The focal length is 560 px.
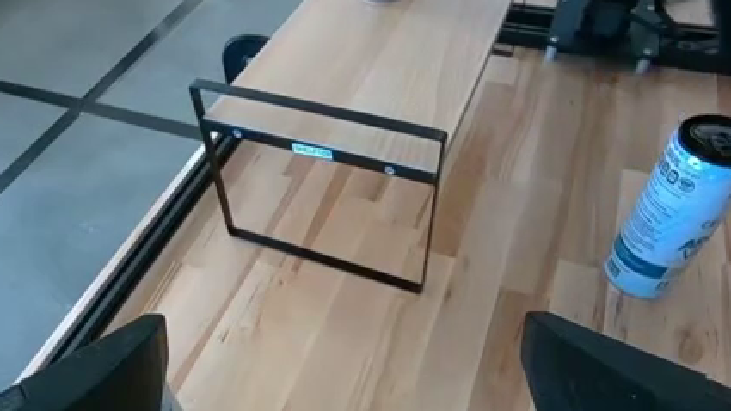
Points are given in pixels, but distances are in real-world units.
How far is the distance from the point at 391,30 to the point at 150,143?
166.9cm

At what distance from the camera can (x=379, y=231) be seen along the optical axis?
22.04 inches

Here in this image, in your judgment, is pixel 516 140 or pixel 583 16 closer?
pixel 516 140

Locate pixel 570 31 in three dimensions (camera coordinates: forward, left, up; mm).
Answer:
(743, -251, 215)

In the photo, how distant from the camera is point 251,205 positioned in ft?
1.913

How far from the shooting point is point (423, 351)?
468 millimetres

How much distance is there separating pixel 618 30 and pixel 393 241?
0.411 meters

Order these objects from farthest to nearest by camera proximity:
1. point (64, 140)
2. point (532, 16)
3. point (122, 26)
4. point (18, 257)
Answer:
point (122, 26), point (64, 140), point (18, 257), point (532, 16)

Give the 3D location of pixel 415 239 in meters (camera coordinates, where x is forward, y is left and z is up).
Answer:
(0.552, -0.047, -0.034)

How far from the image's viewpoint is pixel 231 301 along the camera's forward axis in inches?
19.64

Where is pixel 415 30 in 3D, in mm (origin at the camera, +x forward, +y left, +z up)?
(534, -44, 161)

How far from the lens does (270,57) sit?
0.506 m

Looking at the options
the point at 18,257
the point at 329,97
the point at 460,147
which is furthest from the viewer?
the point at 18,257

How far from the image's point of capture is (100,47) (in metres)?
2.457

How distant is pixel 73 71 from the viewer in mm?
2326

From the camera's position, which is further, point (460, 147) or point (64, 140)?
point (64, 140)

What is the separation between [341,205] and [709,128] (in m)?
0.314

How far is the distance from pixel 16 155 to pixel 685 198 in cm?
216.3

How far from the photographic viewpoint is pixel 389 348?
0.469m

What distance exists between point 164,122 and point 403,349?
6.035ft

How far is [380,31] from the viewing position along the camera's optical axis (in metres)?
0.533

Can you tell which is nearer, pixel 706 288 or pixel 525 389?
pixel 525 389

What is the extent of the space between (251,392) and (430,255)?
8.35 inches
